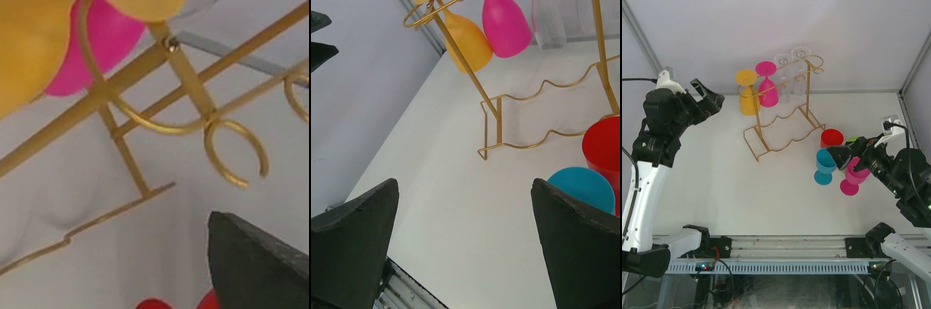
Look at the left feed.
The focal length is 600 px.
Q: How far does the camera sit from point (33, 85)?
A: 13.5 in.
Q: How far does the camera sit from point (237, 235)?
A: 5.3 in.
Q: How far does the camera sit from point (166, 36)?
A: 11.3 in.
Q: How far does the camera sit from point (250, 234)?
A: 5.1 in.
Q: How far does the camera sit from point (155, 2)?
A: 11.2 in.
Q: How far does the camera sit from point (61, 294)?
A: 23.4 in.
